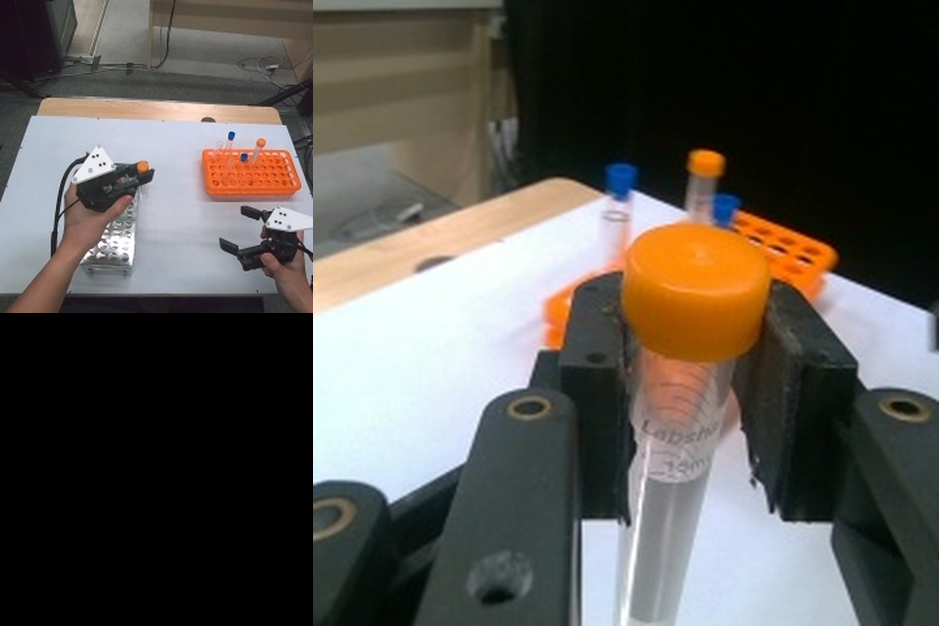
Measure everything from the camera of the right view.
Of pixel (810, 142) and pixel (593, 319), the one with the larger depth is pixel (810, 142).
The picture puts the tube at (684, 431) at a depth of 9.8 cm.
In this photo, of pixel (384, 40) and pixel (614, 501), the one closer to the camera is pixel (614, 501).
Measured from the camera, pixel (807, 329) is 8.5 cm away.
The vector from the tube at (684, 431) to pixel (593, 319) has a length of 2.6 cm.
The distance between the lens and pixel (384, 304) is 42.5 cm.
